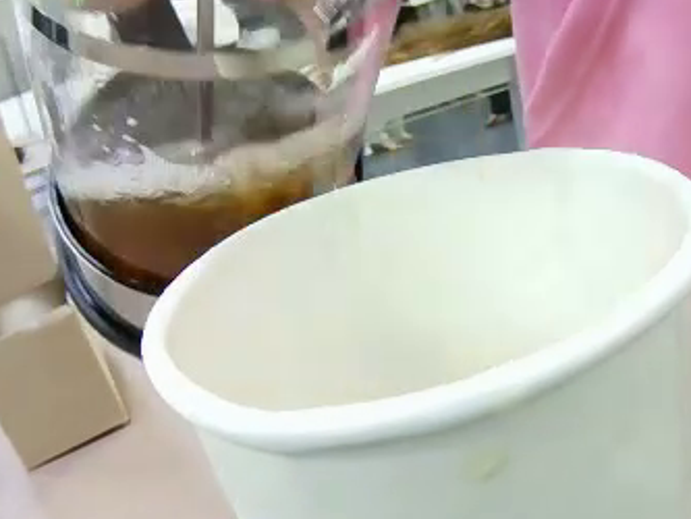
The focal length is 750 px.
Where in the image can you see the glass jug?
(200, 17)

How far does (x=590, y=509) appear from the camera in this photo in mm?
78

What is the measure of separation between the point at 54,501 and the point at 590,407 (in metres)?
0.44

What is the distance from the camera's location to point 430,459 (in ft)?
0.24

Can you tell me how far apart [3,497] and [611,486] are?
472 millimetres

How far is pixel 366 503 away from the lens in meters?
0.08

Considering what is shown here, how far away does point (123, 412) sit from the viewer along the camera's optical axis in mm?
500

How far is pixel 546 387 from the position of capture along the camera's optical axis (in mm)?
70

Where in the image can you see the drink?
(167, 216)

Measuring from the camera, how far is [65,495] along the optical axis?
1.434 ft

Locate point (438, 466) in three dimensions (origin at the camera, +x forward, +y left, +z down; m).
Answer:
(0.072, -0.009, 0.020)

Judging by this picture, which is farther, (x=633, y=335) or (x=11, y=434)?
(x=11, y=434)

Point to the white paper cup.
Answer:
[447,432]

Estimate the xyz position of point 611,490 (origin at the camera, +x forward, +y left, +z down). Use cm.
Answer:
(7.8, -2.9, 2.6)

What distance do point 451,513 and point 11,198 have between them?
0.51 meters

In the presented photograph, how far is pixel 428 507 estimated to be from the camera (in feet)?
0.24

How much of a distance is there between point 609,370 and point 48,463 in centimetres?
48.3

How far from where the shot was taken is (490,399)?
69mm
